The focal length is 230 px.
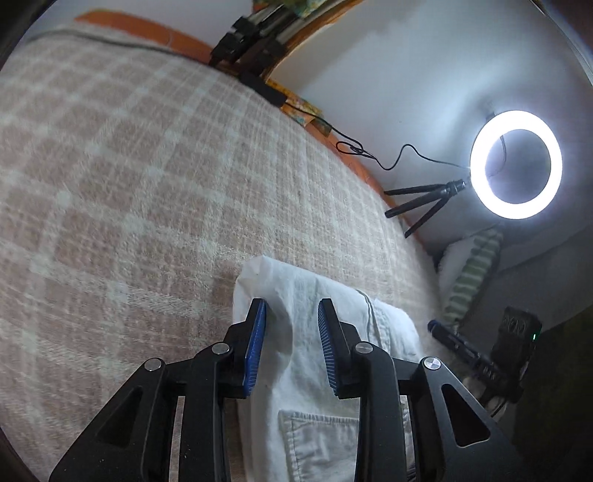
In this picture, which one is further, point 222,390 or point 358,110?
point 358,110

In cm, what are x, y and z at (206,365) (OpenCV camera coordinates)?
(-2.9, 4.1, 6.6)

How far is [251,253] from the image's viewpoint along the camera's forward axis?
16.3cm

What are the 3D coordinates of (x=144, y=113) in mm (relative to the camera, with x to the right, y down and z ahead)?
(-116, -104, 127)

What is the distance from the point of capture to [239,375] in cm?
6.9

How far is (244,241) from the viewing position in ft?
0.532

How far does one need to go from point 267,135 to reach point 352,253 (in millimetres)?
171

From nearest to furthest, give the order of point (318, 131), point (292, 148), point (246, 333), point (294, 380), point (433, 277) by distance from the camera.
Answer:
1. point (246, 333)
2. point (294, 380)
3. point (292, 148)
4. point (318, 131)
5. point (433, 277)

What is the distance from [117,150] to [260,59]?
208 mm

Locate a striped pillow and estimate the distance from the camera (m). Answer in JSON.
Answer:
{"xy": [471, 267], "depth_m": 0.722}

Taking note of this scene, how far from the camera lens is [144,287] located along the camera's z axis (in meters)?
0.104

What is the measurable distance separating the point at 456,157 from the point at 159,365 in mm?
613

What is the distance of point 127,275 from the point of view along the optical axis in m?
0.098

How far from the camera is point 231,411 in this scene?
10.6 centimetres

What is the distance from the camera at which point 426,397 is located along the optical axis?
51 mm

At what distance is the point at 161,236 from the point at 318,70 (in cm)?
32.8

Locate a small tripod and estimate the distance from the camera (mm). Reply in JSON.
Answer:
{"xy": [430, 199], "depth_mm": 425}

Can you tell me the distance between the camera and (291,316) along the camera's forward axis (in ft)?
0.442

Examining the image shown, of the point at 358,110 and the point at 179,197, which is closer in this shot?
the point at 179,197
